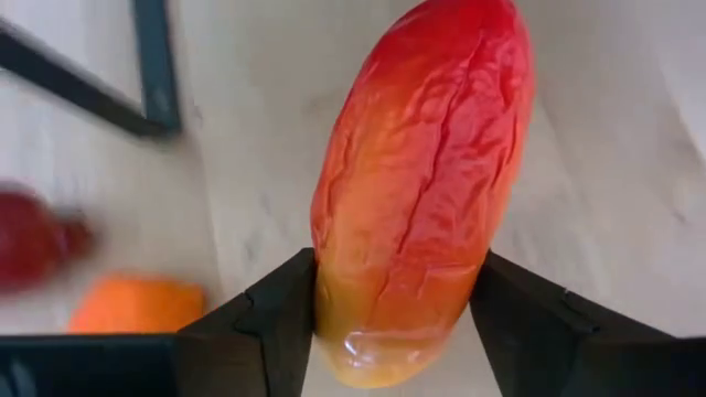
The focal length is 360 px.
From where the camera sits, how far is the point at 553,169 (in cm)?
13.1

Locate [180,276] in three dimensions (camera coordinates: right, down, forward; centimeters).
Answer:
(-6.5, 2.8, 13.2)

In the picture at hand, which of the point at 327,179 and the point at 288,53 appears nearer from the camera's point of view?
the point at 327,179

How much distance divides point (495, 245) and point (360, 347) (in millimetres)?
68

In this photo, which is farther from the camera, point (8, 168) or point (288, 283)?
point (8, 168)

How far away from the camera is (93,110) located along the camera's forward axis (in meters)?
0.124

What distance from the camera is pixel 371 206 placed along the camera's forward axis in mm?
80

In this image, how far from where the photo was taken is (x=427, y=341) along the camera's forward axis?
84 millimetres

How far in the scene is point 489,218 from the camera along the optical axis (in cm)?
8.2

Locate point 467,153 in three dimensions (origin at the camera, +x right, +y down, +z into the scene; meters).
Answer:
(0.025, -0.010, 0.078)

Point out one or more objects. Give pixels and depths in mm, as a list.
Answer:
- elongated red-orange fruit (414,181): 78 mm

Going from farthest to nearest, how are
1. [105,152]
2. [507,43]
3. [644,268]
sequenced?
[105,152] → [644,268] → [507,43]

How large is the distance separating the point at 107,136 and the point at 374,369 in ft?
0.468

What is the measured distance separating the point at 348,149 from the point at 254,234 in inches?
2.63

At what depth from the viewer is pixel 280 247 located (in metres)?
0.132

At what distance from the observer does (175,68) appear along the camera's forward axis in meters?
0.152

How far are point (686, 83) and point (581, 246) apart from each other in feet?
0.247

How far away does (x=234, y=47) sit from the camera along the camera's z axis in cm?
15.1
